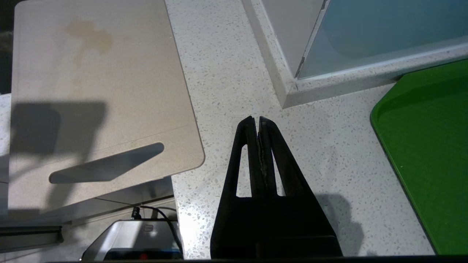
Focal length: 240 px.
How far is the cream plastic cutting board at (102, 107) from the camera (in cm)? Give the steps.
Actual span ≈ 27.0 cm
Edge pixels: (11, 107), (192, 107)
Apparent span = 192 − 11 = 181 px
Distance from the camera = focal length × actual span / apparent span = 240 × 27.0 / 181 = 35.8 cm
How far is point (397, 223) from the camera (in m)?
0.28
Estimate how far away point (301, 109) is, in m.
0.34
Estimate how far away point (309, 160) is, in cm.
31.2
